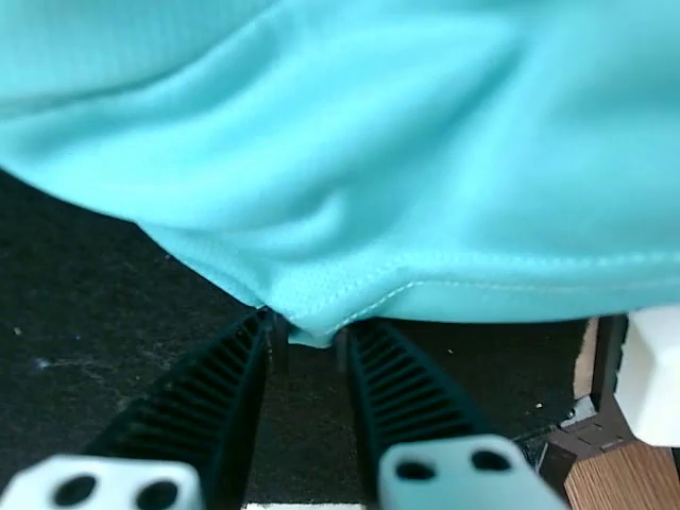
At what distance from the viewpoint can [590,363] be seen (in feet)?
0.432

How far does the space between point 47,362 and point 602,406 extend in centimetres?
15.5

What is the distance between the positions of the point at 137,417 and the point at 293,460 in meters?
0.084

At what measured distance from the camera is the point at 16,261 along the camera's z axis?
107 millimetres

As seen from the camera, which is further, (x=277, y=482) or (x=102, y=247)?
(x=277, y=482)

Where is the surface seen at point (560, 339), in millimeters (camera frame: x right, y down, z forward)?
(61, 24, 126)

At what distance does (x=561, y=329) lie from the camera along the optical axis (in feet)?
0.408

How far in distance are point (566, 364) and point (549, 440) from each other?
3.5 centimetres

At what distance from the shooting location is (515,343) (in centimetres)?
12.7

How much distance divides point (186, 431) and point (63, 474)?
0.064 ft

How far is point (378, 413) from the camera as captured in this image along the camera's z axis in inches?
3.55

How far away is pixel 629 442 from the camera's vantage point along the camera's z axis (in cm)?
15.1

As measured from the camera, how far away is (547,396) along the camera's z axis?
0.140 m

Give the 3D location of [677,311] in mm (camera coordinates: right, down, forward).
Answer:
(82, 15, 113)

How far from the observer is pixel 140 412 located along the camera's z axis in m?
0.088

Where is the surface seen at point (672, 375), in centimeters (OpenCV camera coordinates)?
(8.0, 3.0, 11.2)

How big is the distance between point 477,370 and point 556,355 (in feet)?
0.068

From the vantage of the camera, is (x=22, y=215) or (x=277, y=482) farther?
(x=277, y=482)

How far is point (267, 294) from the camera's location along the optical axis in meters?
0.109

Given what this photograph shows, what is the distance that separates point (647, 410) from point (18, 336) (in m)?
0.161
